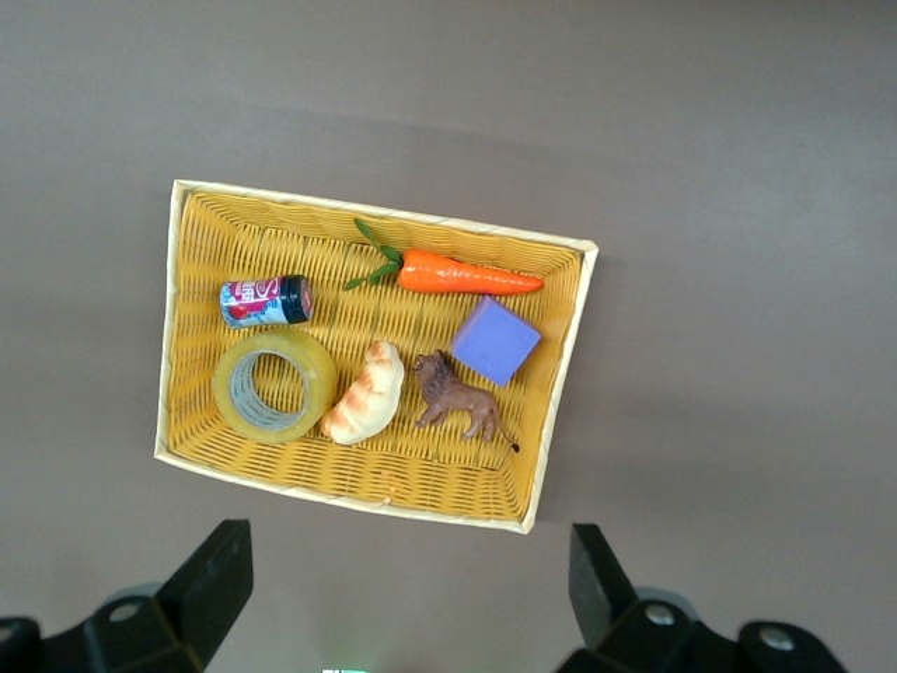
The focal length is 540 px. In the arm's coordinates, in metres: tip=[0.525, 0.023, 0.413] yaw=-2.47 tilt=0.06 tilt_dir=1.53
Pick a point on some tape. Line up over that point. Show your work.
Tape: at (244, 410)
Going straight down, the gripper lands at: (452, 334)
Offset right in the picture ≈ -0.211 m
Offset up in the picture ≈ -0.071 m
Picture right, in the arm's axes = (cos(yaw), sin(yaw)) = (cos(-2.47), sin(-2.47)) = (-0.783, -0.622)
Picture up, in the arm's axes = (-sin(yaw), cos(yaw)) = (0.622, -0.783)
Move = offset right × picture right + offset up × picture up = -0.211 × (-0.783, -0.622) + (-0.071) × (0.622, -0.783) = (0.121, 0.187) m
Target = tip + move = (0.525, 0.023) + (0.121, 0.187) = (0.646, 0.210) m
Distance to move = √(0.121² + 0.187²) = 0.223 m
Lined up to begin with (within 0.02 m)? 0.223 ≥ 0.02, so no
